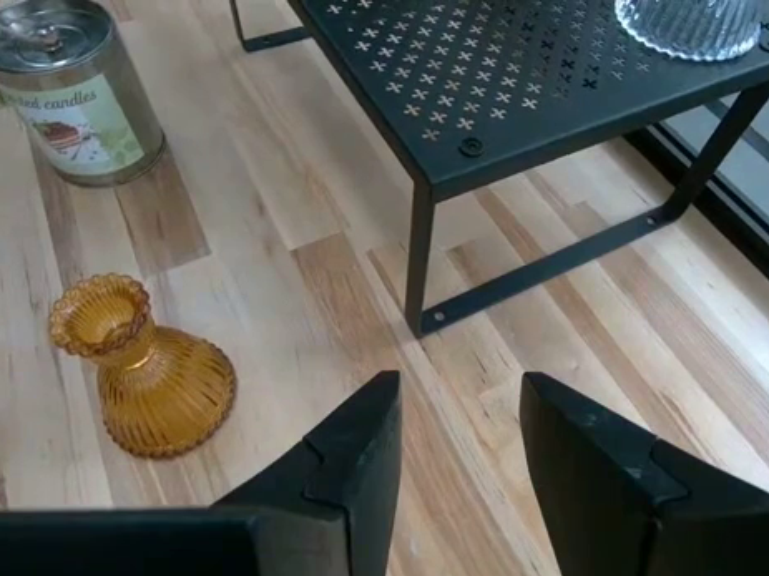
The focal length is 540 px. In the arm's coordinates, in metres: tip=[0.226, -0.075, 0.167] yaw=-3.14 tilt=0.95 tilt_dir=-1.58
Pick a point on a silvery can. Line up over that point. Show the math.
Silvery can: at (48, 47)
Going straight down, the gripper lands at: (436, 547)
Offset right in the picture ≈ -0.223 m
Offset up in the picture ≈ 0.242 m
Picture right, in the arm's axes = (cos(yaw), sin(yaw)) = (cos(-3.14), sin(-3.14)) = (-1.000, -0.002)
Picture up, in the arm's axes = (-sin(yaw), cos(yaw)) = (0.002, -1.000)
Move = offset right × picture right + offset up × picture up = -0.223 × (-1.000, -0.002) + 0.242 × (0.002, -1.000) = (0.223, -0.242) m
Target = tip + move = (0.226, -0.075) + (0.223, -0.242) = (0.449, -0.317) m
Distance to move = √(0.223² + (-0.242)²) = 0.329 m
Lined up before moving (within 0.02 m)? 0.329 ≥ 0.02, so no
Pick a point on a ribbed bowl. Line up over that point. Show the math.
Ribbed bowl: at (698, 30)
Going straight down, the gripper lands at: (436, 547)
Offset right in the picture ≈ 0.117 m
Offset up in the picture ≈ 0.199 m
Picture right, in the arm's axes = (cos(yaw), sin(yaw)) = (cos(-3.14), sin(-3.14)) = (-1.000, -0.002)
Picture up, in the arm's axes = (-sin(yaw), cos(yaw)) = (0.002, -1.000)
Move = offset right × picture right + offset up × picture up = 0.117 × (-1.000, -0.002) + 0.199 × (0.002, -1.000) = (-0.117, -0.199) m
Target = tip + move = (0.226, -0.075) + (-0.117, -0.199) = (0.109, -0.274) m
Distance to move = √((-0.117)² + (-0.199)²) = 0.231 m
Lined up before moving (within 0.02 m)? 0.231 ≥ 0.02, so no
